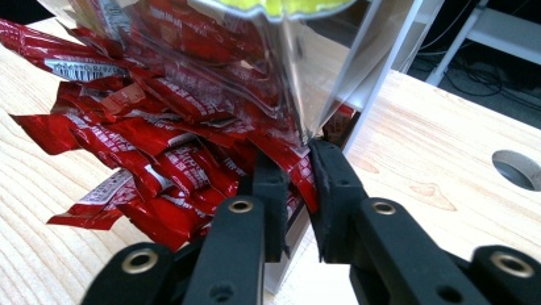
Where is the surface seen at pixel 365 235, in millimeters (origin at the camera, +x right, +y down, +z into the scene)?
(22, 20, 67)

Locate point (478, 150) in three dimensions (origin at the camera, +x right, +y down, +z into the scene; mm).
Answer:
(207, -2, 282)

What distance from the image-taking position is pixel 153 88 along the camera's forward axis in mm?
86

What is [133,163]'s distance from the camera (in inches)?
4.50

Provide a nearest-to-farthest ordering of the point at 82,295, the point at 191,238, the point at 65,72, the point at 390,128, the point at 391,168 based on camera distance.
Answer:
the point at 191,238 → the point at 65,72 → the point at 82,295 → the point at 391,168 → the point at 390,128

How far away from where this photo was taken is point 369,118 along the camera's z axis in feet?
0.973

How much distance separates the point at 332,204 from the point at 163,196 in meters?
0.066

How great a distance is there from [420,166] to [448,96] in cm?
13.5

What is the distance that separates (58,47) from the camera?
0.119m

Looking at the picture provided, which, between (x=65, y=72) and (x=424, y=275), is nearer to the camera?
(x=424, y=275)

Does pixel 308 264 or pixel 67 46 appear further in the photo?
pixel 308 264

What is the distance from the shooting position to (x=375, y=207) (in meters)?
0.072

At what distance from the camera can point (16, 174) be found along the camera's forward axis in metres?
0.215

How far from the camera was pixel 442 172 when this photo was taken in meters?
0.257

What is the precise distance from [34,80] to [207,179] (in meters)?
0.290

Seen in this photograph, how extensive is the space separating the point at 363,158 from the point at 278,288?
14.1cm

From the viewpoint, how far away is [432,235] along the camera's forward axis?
21.4 centimetres

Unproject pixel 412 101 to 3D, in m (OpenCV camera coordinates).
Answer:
(0.162, -0.058, 0.324)

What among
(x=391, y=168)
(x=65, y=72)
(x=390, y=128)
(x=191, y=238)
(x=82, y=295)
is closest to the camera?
(x=191, y=238)

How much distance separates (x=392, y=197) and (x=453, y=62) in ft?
6.234

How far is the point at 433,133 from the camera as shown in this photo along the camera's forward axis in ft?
0.958

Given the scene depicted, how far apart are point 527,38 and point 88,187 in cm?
179.8

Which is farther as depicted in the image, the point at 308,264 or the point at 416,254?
the point at 308,264
